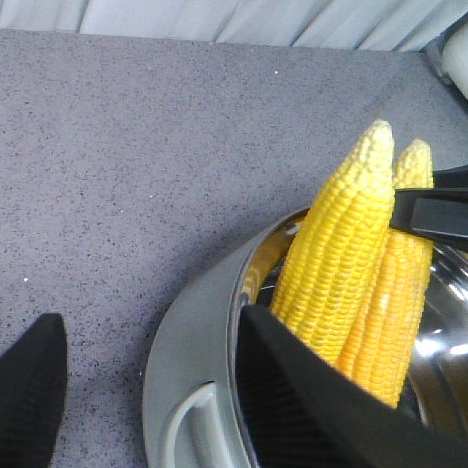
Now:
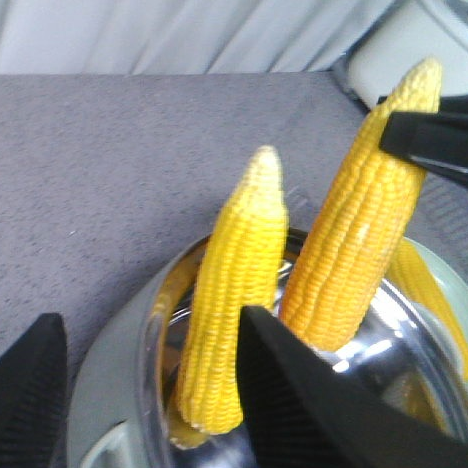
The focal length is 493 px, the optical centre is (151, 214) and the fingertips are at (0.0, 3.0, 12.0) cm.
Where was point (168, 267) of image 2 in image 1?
[259, 238]
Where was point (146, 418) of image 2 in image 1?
[235, 383]
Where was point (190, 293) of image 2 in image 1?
[279, 266]
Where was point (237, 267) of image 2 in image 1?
[335, 244]
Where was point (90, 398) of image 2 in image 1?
[171, 358]
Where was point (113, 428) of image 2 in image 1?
[202, 387]
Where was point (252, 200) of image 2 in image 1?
[360, 176]
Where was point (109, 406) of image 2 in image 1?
[195, 366]
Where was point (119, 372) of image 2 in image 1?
[206, 335]
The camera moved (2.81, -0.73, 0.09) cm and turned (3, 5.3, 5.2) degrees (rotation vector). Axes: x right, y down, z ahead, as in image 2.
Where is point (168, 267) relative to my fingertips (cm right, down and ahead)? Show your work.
Match in image 1: (259, 238)
Lens distortion: small
Without the rotation = (259, 238) rotated by (-3, -5.3, -5.2) degrees = (215, 256)
Shift in x = 215 − 168 = 47 px
Pixels from centre = 215 − 151 = 64 px
Depth = (focal length × move right − pixels from centre × move ahead) / shift = (493 × 2.81 − 64 × 0.09) / 47 = (1385.33 − 5.76) / 47 = 1379.57 / 47 = 29.4 cm
Right of the camera = (x − centre x) × depth / focal length = (168 − 151) × 29.4 / 493 = 1.0 cm
Down from the camera = (y − centre y) × depth / focal length = (267 − 214) × 29.4 / 493 = 3.2 cm
From the fingertips = (right, down, depth) − fingertips = (1.0, 3.2, 29.4) − (0.0, 3.0, 12.0) = (1.0, 0.2, 17.4) cm
Between the fingers? no
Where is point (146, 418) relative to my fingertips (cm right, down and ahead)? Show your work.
Match in image 1: (235, 383)
Lens distortion: small
Without the rotation = (235, 383) rotated by (-3, -5.3, -5.2) degrees = (206, 404)
Shift in x = 206 − 146 = 60 px
Pixels from centre = 206 − 151 = 55 px
Depth = (focal length × move right − pixels from centre × move ahead) / shift = (493 × 2.81 − 55 × 0.09) / 60 = (1385.33 − 4.95) / 60 = 1380.38 / 60 = 23.0 cm
Right of the camera = (x − centre x) × depth / focal length = (146 − 151) × 23.0 / 493 = -0.2 cm
Down from the camera = (y − centre y) × depth / focal length = (418 − 214) × 23.0 / 493 = 9.5 cm
From the fingertips = (right, down, depth) − fingertips = (-0.2, 9.5, 23.0) − (0.0, 3.0, 12.0) = (-0.2, 6.5, 11.0) cm
Between the fingers? no
